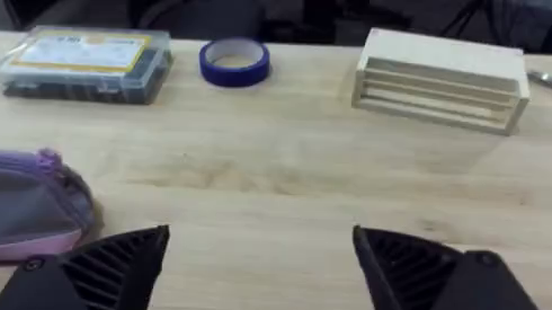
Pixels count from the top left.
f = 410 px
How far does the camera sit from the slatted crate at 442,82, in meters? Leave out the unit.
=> 0.48
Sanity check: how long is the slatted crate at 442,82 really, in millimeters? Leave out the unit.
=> 185
